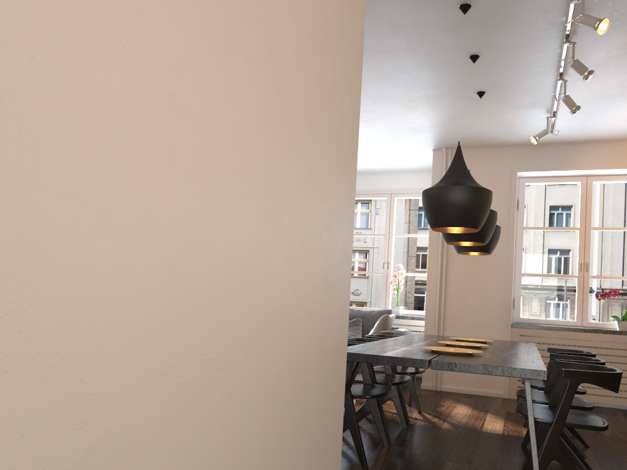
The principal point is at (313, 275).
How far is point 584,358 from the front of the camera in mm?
3635

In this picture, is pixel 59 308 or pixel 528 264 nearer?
pixel 59 308

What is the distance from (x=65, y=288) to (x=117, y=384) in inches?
4.9

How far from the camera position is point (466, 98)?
476 cm

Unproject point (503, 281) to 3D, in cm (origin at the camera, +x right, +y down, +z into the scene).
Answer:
(210, 6, 599)

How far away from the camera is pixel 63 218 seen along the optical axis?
0.49 m

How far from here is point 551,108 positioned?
4.88 meters

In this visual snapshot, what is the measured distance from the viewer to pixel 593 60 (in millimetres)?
3918

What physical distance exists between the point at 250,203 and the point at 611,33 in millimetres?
3695

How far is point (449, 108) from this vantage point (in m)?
5.02

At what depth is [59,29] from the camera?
1.56ft

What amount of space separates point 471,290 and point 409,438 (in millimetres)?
2689

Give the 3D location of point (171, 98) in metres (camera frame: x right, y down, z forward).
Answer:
(-0.16, -0.21, 0.63)

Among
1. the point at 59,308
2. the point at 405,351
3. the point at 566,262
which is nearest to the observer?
the point at 59,308

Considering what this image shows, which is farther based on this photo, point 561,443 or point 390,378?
point 390,378

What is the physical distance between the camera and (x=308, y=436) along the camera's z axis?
1.08 m

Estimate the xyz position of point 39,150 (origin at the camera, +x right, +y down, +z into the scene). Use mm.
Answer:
(-233, -106, 461)

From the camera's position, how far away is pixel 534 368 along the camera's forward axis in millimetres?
2575

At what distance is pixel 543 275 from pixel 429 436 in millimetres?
2965

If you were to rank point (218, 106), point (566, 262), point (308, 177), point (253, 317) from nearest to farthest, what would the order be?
1. point (218, 106)
2. point (253, 317)
3. point (308, 177)
4. point (566, 262)

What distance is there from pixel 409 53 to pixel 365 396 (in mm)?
2506

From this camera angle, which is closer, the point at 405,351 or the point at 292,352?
the point at 292,352

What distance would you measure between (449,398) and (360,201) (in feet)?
196
